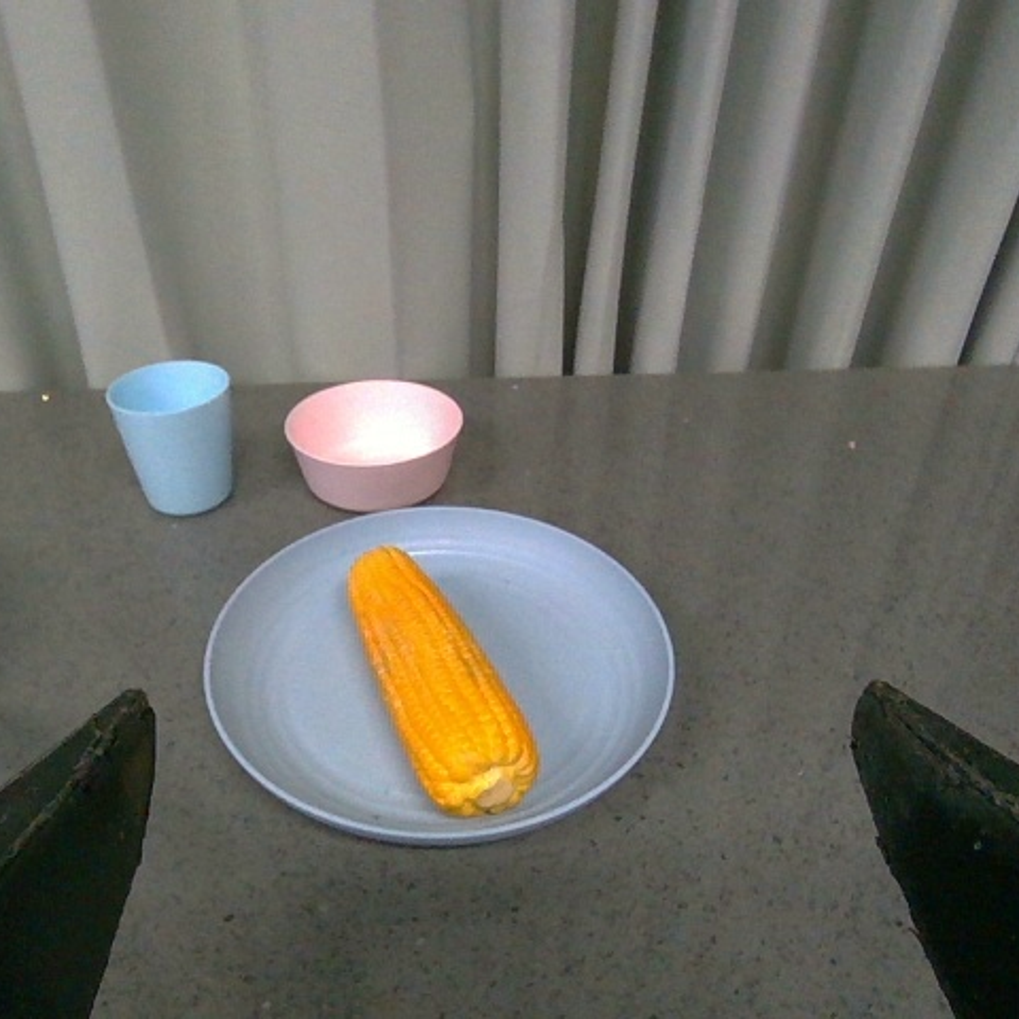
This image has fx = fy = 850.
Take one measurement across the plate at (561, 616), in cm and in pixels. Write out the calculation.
Physical span ~ 21.9 cm
Edges: (204, 676), (674, 676)
Span in the image = 674 - 204 = 470 px
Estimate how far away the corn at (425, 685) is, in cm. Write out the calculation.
Physical span ~ 4.9 cm
Edges: (386, 706), (485, 656)
Span in the image = sqrt((485 - 386)**2 + (706 - 656)**2) = 111 px
Depth = focal length * physical span / span in the image = 850 * 4.9 / 111 = 37.5 cm
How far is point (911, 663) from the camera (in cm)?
43.7
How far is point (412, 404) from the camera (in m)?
0.611
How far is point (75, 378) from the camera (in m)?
0.753
